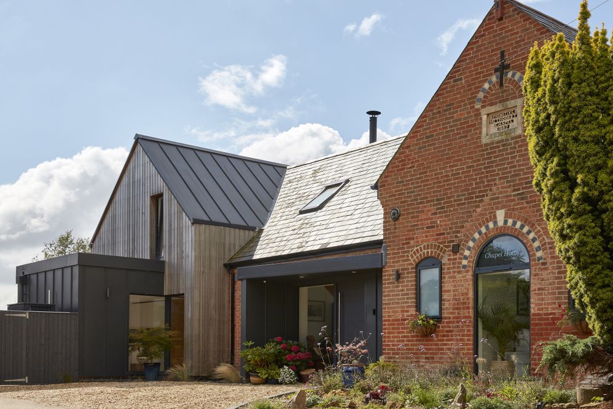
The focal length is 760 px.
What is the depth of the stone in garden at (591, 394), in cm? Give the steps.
Endpoints: (576, 395), (605, 393)
Actual size ~ 34.7 cm
Size in the image = sqrt((605 - 576)**2 + (395 - 393)**2) = 29 px
Distance from the camera = focal length * actual size / size in the image = 760 * 34.7 / 29 = 909.4 cm
